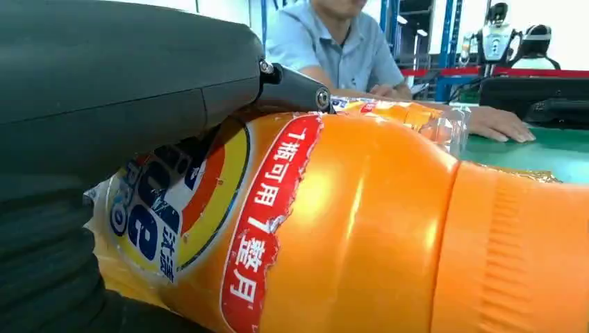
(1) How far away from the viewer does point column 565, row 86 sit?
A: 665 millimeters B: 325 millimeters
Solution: A
